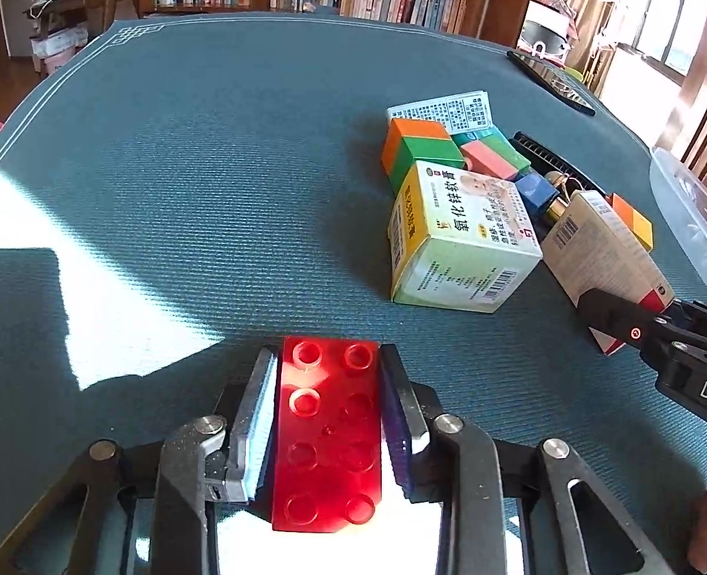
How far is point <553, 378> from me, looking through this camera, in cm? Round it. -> approximately 14 centimeters
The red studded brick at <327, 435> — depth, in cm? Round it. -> approximately 10 centimeters
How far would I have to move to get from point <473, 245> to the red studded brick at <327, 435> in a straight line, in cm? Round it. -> approximately 8 centimeters
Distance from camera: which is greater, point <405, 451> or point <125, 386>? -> point <125, 386>
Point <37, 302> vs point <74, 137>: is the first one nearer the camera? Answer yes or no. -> yes
